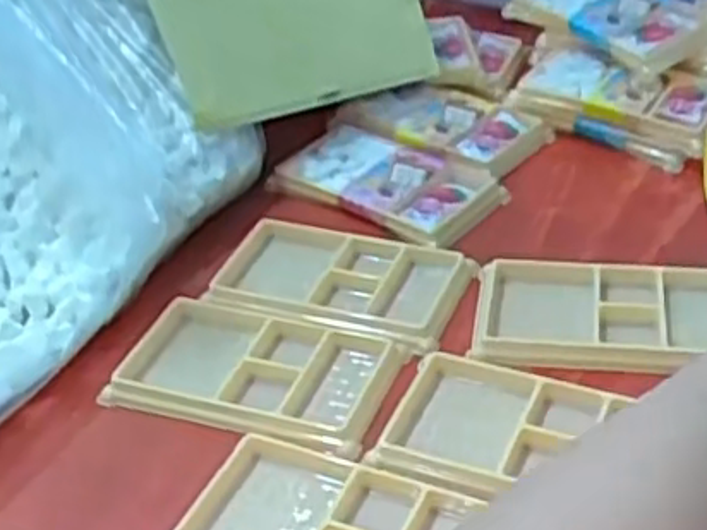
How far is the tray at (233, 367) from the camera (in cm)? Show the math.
Edges: (132, 348), (382, 401)
Real size ≈ 12.9 cm
Apparent size = √((382 − 132)² + (401 − 348)²) = 256 px
Focal length ≈ 990 px
Distance from the camera = focal length × real size / apparent size = 990 × 12.9 / 256 = 49.9 cm
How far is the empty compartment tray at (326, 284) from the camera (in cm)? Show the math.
Edges: (235, 249), (457, 305)
Real size ≈ 12.7 cm
Apparent size = √((457 − 235)² + (305 − 249)²) = 229 px
Distance from the camera = focal length × real size / apparent size = 990 × 12.7 / 229 = 54.9 cm
